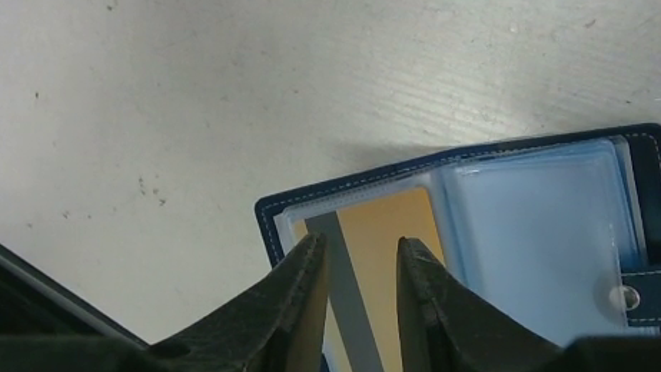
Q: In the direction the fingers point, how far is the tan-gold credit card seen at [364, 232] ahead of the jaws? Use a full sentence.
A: Counting only the direction the gripper points, the tan-gold credit card seen at [364, 232] is ahead of the jaw tips by 0.044 meters.
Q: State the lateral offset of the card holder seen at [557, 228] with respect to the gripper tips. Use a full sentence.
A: Measured sideways from the fingers, the position of the card holder seen at [557, 228] is 0.068 meters right.
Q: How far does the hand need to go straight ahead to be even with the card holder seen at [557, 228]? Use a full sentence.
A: The gripper's remaining advance to be level with the card holder seen at [557, 228] is 0.031 meters.
